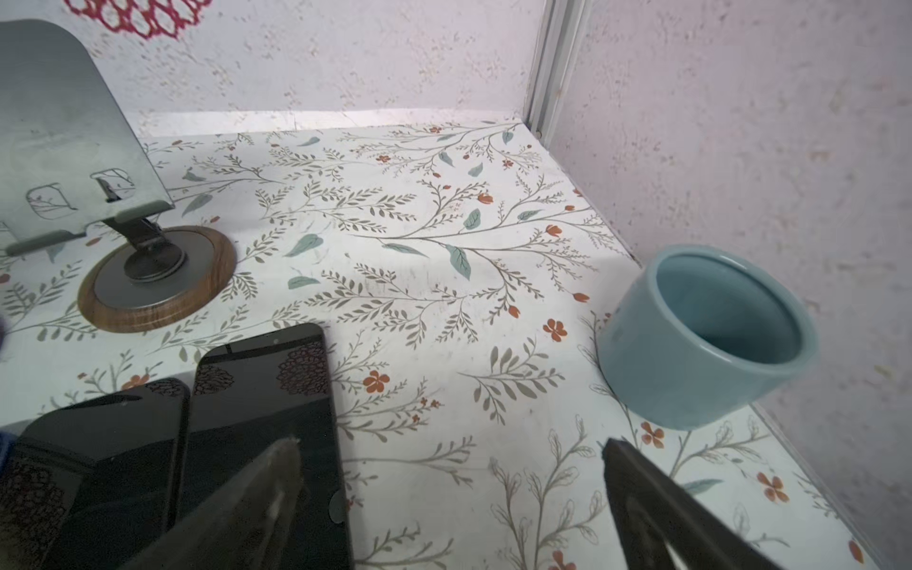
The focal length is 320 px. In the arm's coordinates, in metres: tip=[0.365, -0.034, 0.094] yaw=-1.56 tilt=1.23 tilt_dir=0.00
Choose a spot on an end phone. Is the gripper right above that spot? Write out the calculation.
End phone: at (267, 395)
Where the gripper would land: (443, 514)
Error right in the picture: about -0.101 m
Error up in the picture: about 0.051 m
Picture right, in the arm's axes = (cos(yaw), sin(yaw)) = (cos(-1.56), sin(-1.56)) = (0.011, -1.000)
Picture up, in the arm's axes = (-sin(yaw), cos(yaw)) = (1.000, 0.011)
Move = error right * picture right + error up * picture up = -0.101 * (0.011, -1.000) + 0.051 * (1.000, 0.011) = (0.050, 0.102) m
Target = tip + move = (0.365, -0.034) + (0.050, 0.102) = (0.415, 0.068) m
Distance to move = sqrt(0.050^2 + 0.102^2) = 0.114 m
Lined up (within 0.02 m)? 0.114 >= 0.02, so no
